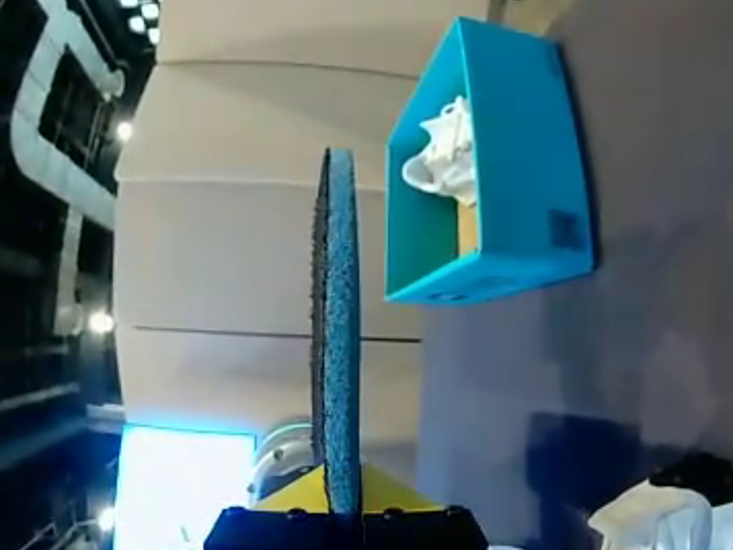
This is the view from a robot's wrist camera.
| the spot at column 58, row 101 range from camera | 3.92 metres. |
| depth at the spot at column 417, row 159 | 0.68 metres. |
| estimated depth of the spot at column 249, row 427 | 1.93 metres. |
